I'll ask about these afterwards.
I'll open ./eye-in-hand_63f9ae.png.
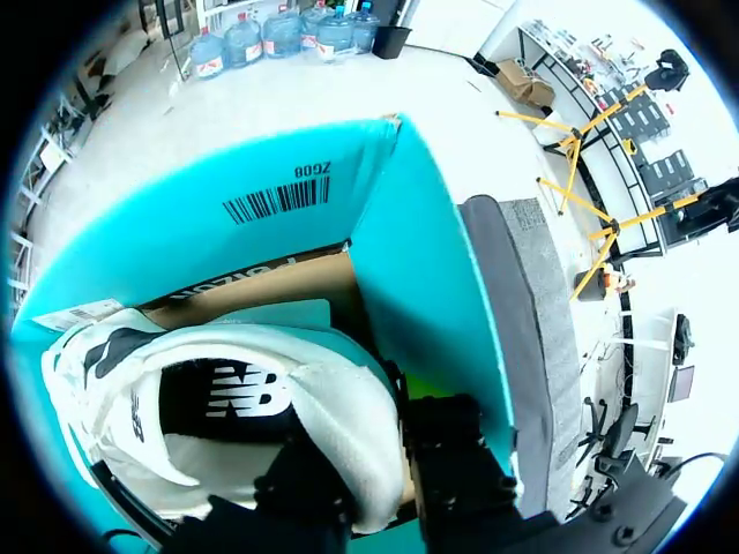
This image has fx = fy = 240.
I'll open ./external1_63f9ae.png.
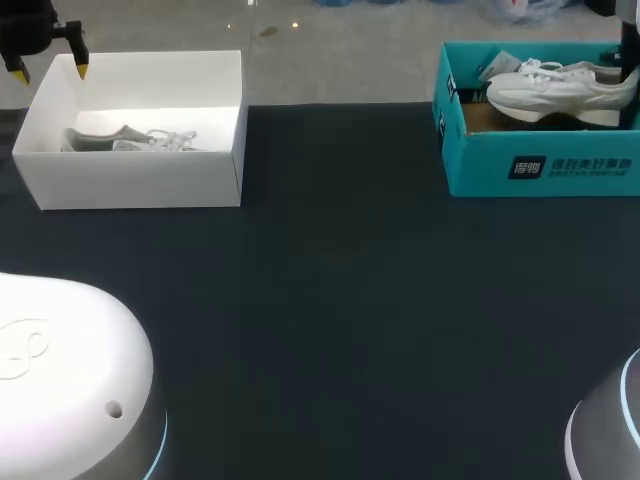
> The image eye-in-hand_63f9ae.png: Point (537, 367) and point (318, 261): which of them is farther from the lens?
Point (537, 367).
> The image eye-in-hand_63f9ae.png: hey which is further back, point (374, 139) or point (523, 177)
Point (523, 177).
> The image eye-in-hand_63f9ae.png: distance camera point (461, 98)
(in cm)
Around 140.8 centimeters.
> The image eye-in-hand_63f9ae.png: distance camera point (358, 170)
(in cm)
Around 8.3 centimeters.
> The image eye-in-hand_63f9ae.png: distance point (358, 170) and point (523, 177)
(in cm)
Around 178.4 centimeters.
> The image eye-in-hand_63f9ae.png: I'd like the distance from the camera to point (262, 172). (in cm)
Around 6.5 centimeters.
